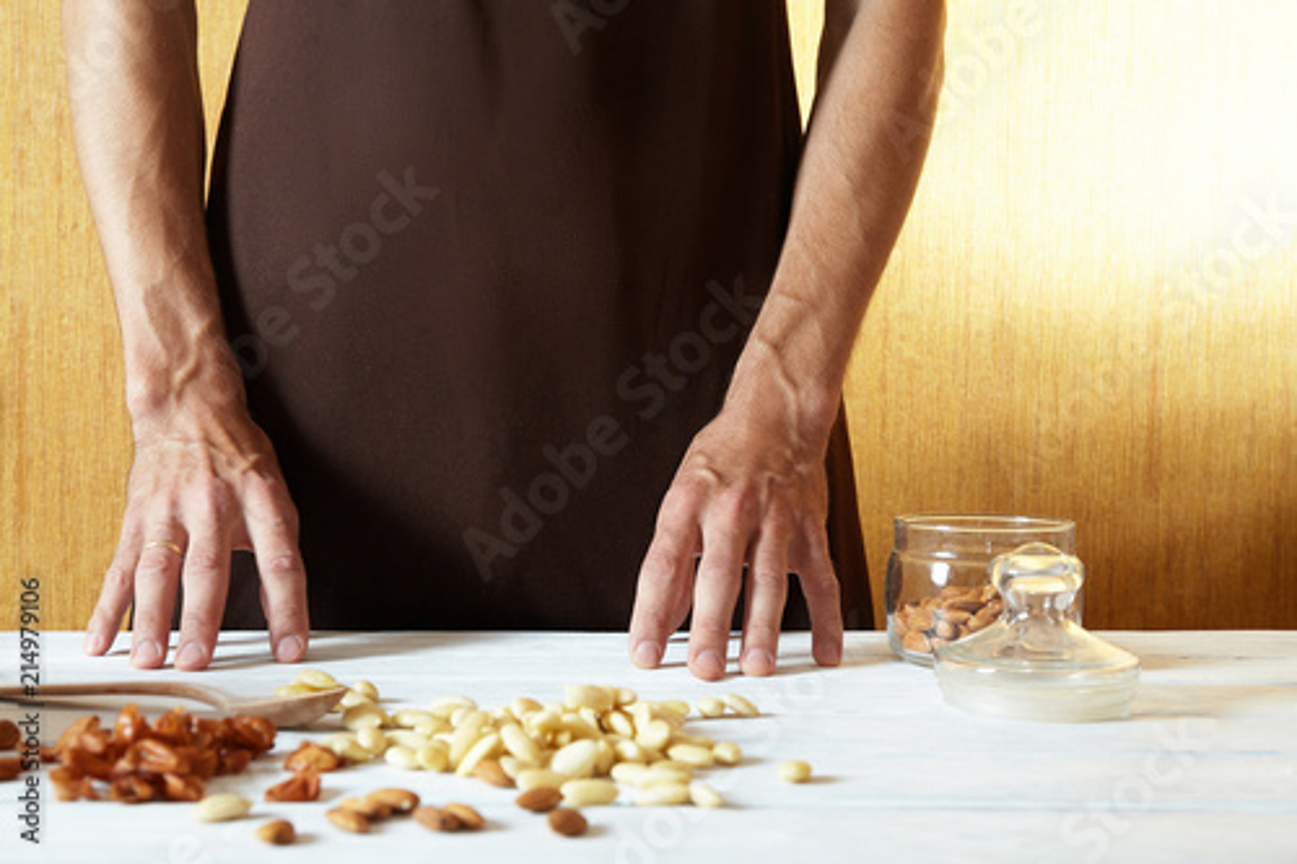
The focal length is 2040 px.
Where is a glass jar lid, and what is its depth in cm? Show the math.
Location: (1038, 649)
Edge pixels: (992, 582), (1116, 717)
Apparent span = sqrt((1116 - 992)**2 + (717 - 582)**2) = 183 px
Physical span ~ 9.5 cm
Depth = focal length * physical span / apparent span = 2040 * 9.5 / 183 = 105.9 cm
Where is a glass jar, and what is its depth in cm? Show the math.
Location: (955, 574)
Edge pixels: (888, 621), (1070, 520)
Apparent span = sqrt((1070 - 888)**2 + (621 - 520)**2) = 208 px
Physical span ~ 12.0 cm
Depth = focal length * physical span / apparent span = 2040 * 12.0 / 208 = 117.7 cm
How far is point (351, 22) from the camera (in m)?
1.435
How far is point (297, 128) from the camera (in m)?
1.442
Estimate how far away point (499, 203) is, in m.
1.410
